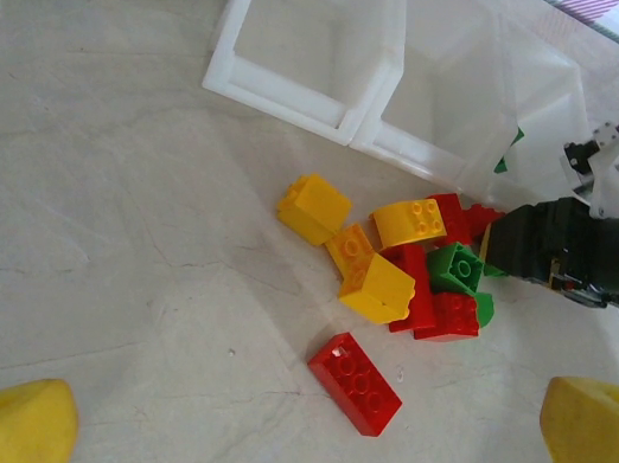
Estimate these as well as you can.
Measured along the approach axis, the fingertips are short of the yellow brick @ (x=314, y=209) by 9.1 inches.
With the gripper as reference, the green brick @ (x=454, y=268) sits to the right.
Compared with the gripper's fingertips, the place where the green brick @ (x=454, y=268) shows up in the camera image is higher.
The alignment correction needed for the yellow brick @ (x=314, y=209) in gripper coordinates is 0.3 inches to the right and 2.3 inches down.
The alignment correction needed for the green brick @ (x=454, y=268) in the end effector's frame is 4.7 inches to the right and 4.6 inches down.
